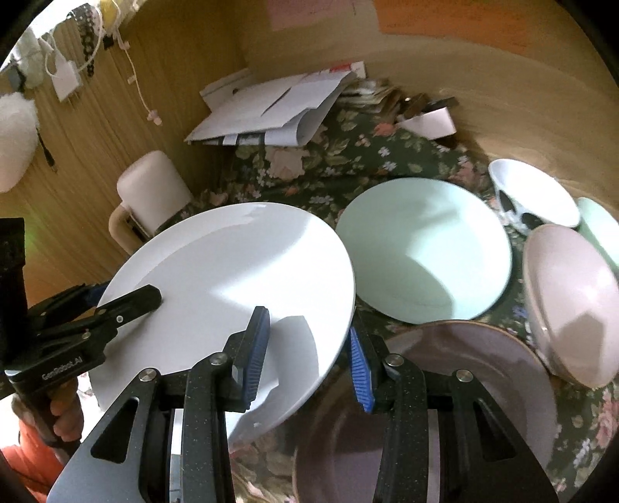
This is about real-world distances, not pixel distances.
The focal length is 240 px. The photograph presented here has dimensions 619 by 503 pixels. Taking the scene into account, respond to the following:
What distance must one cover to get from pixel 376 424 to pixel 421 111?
1.030 ft

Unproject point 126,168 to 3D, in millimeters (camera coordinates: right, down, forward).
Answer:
(-242, -121, 244)

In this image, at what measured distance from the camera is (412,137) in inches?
8.55

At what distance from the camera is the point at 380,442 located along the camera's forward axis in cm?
12.0

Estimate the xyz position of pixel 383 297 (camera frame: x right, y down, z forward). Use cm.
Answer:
(6.9, 3.5, 19.5)

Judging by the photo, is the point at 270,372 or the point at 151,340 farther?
the point at 151,340

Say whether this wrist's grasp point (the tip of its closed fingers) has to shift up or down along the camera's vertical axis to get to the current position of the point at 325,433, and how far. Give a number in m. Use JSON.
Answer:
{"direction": "down", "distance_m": 0.087}

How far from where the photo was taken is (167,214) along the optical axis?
0.257m

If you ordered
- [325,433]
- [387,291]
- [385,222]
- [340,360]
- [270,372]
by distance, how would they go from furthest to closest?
[385,222], [387,291], [340,360], [325,433], [270,372]

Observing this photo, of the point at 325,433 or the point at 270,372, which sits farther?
the point at 325,433

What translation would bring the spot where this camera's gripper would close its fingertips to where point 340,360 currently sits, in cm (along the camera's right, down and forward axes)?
(2.7, 4.2, 3.8)

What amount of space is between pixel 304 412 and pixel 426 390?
0.112 metres

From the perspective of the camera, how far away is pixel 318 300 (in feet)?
0.400

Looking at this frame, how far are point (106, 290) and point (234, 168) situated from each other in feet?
0.785

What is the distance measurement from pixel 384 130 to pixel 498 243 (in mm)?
168

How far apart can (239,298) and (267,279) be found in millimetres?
23

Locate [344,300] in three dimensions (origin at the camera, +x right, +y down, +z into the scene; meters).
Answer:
(0.020, 0.021, 0.112)

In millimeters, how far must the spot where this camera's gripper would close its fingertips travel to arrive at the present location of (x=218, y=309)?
63

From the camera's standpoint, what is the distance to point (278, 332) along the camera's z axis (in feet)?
0.408

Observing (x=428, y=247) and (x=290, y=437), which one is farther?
(x=428, y=247)

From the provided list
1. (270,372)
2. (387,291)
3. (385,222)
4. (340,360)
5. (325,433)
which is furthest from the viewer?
(385,222)

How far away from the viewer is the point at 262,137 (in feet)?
0.715

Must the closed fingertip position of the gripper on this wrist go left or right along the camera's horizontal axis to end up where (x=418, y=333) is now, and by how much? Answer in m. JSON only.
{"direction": "right", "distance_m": 0.081}

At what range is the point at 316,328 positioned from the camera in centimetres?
11.3

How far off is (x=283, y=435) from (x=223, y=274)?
12.9 centimetres

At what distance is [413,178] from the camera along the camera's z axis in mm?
256

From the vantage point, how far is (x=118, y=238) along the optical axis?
0.231 meters
